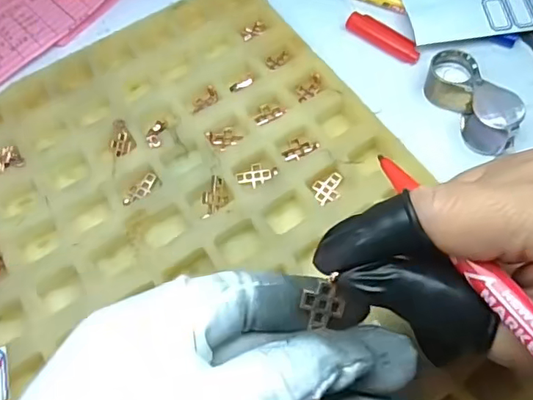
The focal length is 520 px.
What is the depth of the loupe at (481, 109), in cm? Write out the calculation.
Edges: (428, 68), (514, 140)
Real size ≈ 5.8 cm
Size in pixels = sqrt((514 - 428)^2 + (140 - 68)^2) = 112 px
Distance from the camera = focal length * real size / size in pixels = 520 * 5.8 / 112 = 26.9 cm
